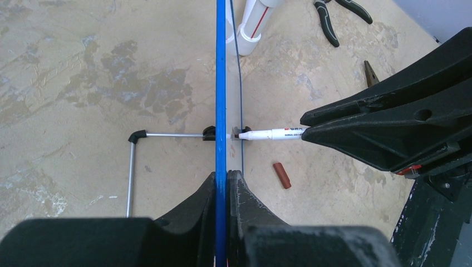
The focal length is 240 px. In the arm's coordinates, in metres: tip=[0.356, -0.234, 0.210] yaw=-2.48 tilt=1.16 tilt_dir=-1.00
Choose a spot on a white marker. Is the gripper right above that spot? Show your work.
White marker: pixel (287, 133)
Spot straight below the gripper: (201, 194)
Error right in the image: about 0.056 m
Error up in the image: about 0.041 m
Image right, in the arm's axes = (cos(yaw), sin(yaw)) = (cos(-2.48), sin(-2.48)) = (-0.789, -0.614)
Image up, in the arm's axes = (-sin(yaw), cos(yaw)) = (0.614, -0.789)
Move = error right * image right + error up * image up = 0.056 * (-0.789, -0.614) + 0.041 * (0.614, -0.789) = (-0.019, -0.067) m
Goal = tip + move = (0.356, -0.234) + (-0.019, -0.067) = (0.337, -0.301) m
Length of the move = sqrt((-0.019)^2 + (-0.067)^2) = 0.070 m
Lined up (within 0.02 m)? 0.070 >= 0.02, so no
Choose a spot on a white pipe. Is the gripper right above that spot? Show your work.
White pipe: pixel (252, 21)
Spot straight below the gripper: (201, 194)
Error right in the image: about 0.050 m
Error up in the image: about 0.224 m
Image right, in the arm's axes = (cos(yaw), sin(yaw)) = (cos(-2.48), sin(-2.48)) = (-0.789, -0.614)
Image up, in the arm's axes = (-sin(yaw), cos(yaw)) = (0.614, -0.789)
Move = error right * image right + error up * image up = 0.050 * (-0.789, -0.614) + 0.224 * (0.614, -0.789) = (0.098, -0.207) m
Goal = tip + move = (0.356, -0.234) + (0.098, -0.207) = (0.454, -0.441) m
Length of the move = sqrt(0.098^2 + (-0.207)^2) = 0.229 m
Lined up (within 0.02 m)? 0.229 >= 0.02, so no
